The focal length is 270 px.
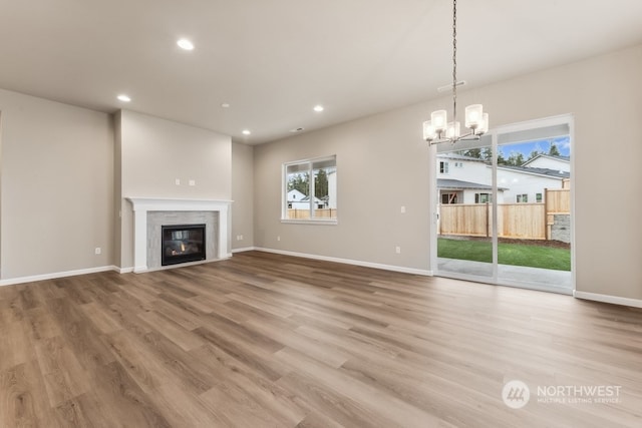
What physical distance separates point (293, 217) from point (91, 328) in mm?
4790

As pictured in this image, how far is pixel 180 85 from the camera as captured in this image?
399 centimetres

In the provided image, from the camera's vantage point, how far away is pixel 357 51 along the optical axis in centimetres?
315

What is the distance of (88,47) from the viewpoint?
9.96 ft

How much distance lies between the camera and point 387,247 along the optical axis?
16.8 ft

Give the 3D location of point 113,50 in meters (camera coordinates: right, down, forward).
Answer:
(-2.41, -1.90, 3.11)

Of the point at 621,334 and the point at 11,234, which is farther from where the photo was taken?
the point at 11,234

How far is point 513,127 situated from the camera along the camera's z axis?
395 cm

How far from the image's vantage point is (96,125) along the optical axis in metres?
5.03

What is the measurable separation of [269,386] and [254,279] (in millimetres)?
2820

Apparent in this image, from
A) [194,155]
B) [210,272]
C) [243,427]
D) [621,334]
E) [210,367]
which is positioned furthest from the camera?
[194,155]

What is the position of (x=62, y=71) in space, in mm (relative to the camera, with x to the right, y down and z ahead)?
(-3447, -1901, 3561)

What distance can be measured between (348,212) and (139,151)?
4.25 meters

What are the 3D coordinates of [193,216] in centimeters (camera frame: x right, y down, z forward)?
(-282, 4, 588)

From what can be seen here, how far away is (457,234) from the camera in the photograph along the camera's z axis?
5.00m

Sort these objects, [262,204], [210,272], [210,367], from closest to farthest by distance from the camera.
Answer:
[210,367]
[210,272]
[262,204]

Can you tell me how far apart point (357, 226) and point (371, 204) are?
21.5 inches

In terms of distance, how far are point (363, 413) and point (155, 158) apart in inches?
222

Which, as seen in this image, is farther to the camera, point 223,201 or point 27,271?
point 223,201

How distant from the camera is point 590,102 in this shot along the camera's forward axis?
3371mm

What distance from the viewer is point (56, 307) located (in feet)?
10.4

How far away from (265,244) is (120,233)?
3.37 m

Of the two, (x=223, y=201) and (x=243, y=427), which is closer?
(x=243, y=427)
